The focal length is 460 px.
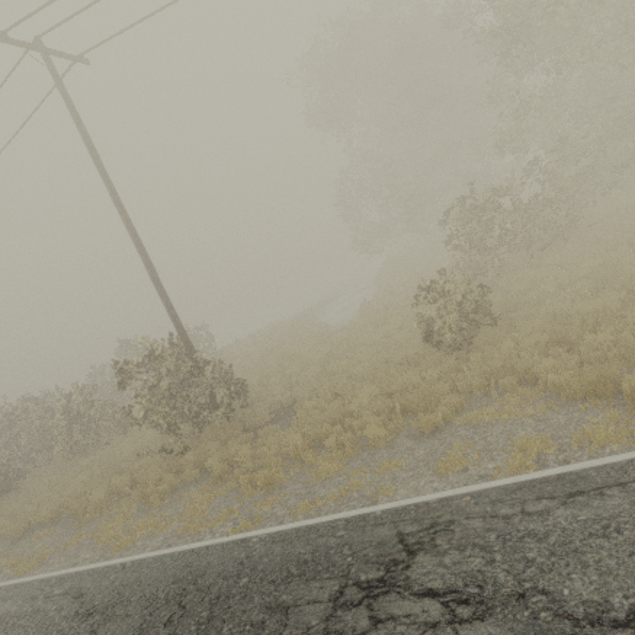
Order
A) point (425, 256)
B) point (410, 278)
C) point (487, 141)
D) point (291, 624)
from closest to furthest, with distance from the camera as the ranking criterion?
point (291, 624) → point (410, 278) → point (487, 141) → point (425, 256)

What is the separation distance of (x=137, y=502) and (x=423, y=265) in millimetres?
19982

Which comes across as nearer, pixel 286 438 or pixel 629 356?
pixel 629 356

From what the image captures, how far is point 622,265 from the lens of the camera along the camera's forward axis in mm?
12933

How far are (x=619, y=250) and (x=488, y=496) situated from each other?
36.7ft

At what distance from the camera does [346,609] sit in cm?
507

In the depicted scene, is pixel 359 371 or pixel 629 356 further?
pixel 359 371

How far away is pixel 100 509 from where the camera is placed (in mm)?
11948

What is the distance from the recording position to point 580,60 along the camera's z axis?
1615 cm

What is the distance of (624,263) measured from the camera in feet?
42.2

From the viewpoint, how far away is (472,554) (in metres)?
5.22

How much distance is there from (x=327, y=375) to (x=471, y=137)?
2135 centimetres

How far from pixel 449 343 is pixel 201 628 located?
8576 millimetres

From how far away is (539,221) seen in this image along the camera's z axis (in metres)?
18.3

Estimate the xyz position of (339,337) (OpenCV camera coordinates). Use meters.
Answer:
(0.81, 0.89, 18.72)

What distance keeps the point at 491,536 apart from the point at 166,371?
32.7 ft

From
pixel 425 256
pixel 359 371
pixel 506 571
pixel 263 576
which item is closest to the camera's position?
pixel 506 571

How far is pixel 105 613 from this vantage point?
681 centimetres

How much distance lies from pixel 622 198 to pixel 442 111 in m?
11.6

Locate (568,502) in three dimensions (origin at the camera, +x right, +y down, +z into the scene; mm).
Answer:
(2895, 2167, 5501)

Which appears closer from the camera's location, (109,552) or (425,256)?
(109,552)
